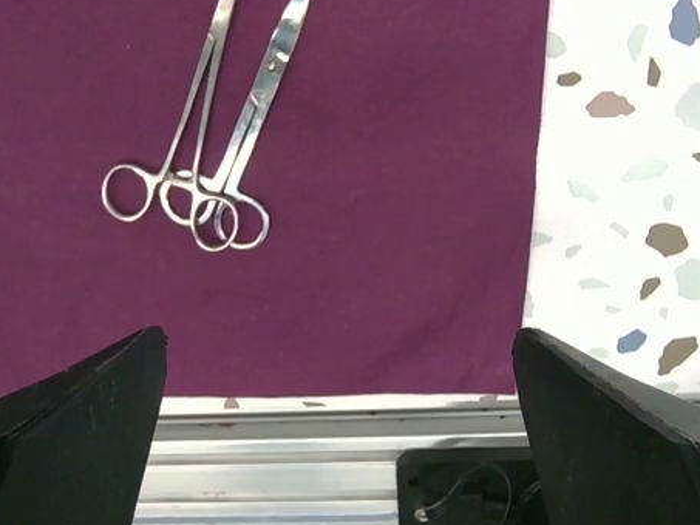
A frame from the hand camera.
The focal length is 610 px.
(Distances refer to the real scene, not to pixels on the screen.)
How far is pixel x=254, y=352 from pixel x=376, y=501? Approximately 4.8 in.
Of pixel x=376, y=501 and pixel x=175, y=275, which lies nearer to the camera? Pixel x=175, y=275 is nearer.
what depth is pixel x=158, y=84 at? 10.8 in or so.
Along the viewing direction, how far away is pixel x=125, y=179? Somewhere near 11.5 in.
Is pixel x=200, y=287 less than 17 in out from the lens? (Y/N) Y
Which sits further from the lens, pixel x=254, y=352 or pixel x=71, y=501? Probably pixel x=254, y=352.
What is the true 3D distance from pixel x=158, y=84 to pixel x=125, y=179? Estimated: 1.9 in.
